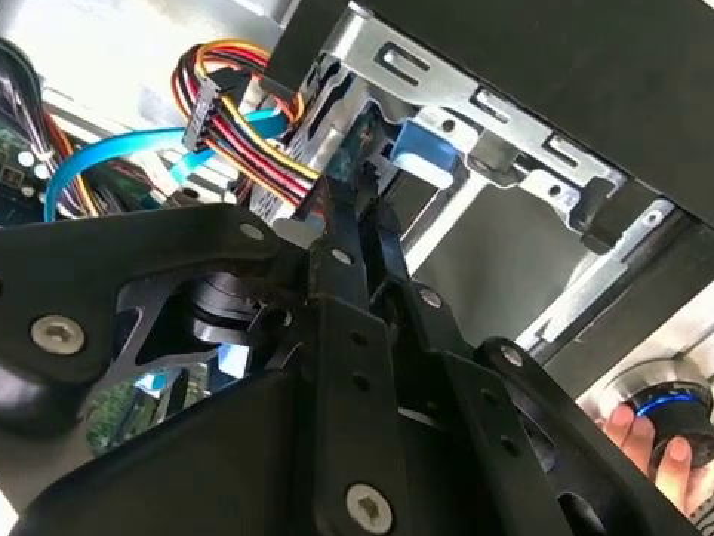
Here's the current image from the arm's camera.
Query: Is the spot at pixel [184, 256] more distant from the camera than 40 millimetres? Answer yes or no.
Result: Yes.
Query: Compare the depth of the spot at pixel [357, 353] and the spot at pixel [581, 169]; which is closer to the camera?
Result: The spot at pixel [357, 353].
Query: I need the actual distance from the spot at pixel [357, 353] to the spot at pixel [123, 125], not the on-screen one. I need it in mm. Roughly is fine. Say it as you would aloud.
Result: Two hundred sixty-one millimetres.
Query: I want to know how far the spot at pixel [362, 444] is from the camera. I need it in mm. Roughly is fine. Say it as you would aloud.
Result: Seventy-two millimetres.
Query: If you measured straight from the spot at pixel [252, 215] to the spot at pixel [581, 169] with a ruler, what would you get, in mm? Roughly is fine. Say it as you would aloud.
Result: Eighty-three millimetres.
